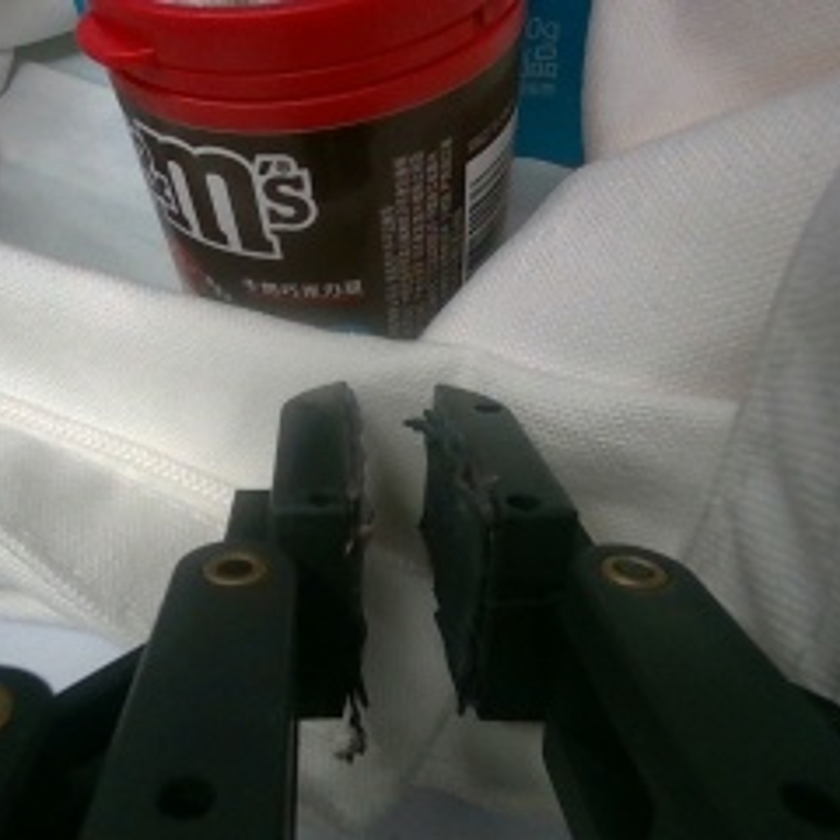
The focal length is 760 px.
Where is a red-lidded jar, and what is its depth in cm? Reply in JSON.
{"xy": [316, 159], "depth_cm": 10.0}
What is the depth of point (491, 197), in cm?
11.8
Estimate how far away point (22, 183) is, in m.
0.202
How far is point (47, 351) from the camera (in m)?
0.109
